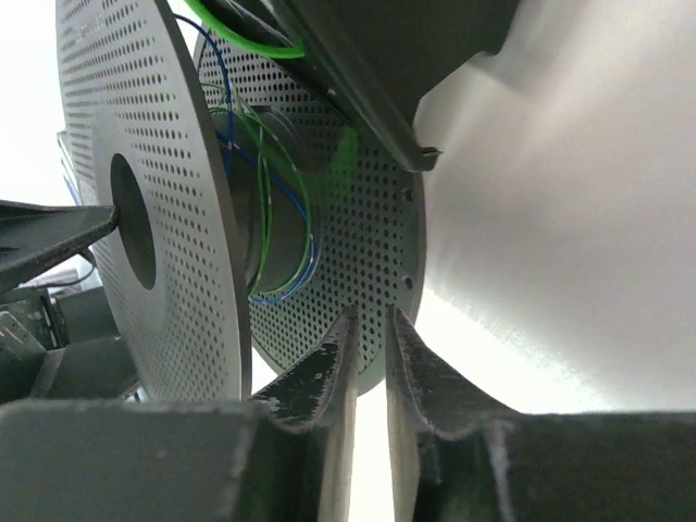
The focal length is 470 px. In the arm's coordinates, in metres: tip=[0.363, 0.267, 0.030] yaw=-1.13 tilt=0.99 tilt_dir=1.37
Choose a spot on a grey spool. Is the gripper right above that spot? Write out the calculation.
Grey spool: pixel (134, 106)
Going straight down, the gripper lands at: (371, 314)
Error right in the picture ≈ -0.055 m
Error up in the picture ≈ 0.062 m
Picture right, in the arm's axes = (cos(yaw), sin(yaw)) = (cos(-1.13), sin(-1.13)) = (0.427, -0.904)
Picture up, in the arm's axes = (-sin(yaw), cos(yaw)) = (0.904, 0.427)
Move = error right × picture right + error up × picture up = -0.055 × (0.427, -0.904) + 0.062 × (0.904, 0.427) = (0.033, 0.076) m
Target = tip + move = (0.363, 0.267) + (0.033, 0.076) = (0.396, 0.343) m
Length of the move = √(0.033² + 0.076²) = 0.083 m
Lined up (within 0.02 m)? 0.083 ≥ 0.02, so no
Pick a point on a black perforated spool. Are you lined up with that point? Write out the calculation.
Black perforated spool: pixel (368, 196)
Going straight down, the gripper lands at: (371, 314)
Error right in the picture ≈ -0.026 m
Error up in the picture ≈ 0.030 m
Picture right, in the arm's axes = (cos(yaw), sin(yaw)) = (cos(-1.13), sin(-1.13)) = (0.427, -0.904)
Picture up, in the arm's axes = (-sin(yaw), cos(yaw)) = (0.904, 0.427)
Move = error right × picture right + error up × picture up = -0.026 × (0.427, -0.904) + 0.030 × (0.904, 0.427) = (0.016, 0.036) m
Target = tip + move = (0.363, 0.267) + (0.016, 0.036) = (0.379, 0.303) m
Length of the move = √(0.016² + 0.036²) = 0.039 m
Lined up (within 0.02 m)? 0.039 ≥ 0.02, so no
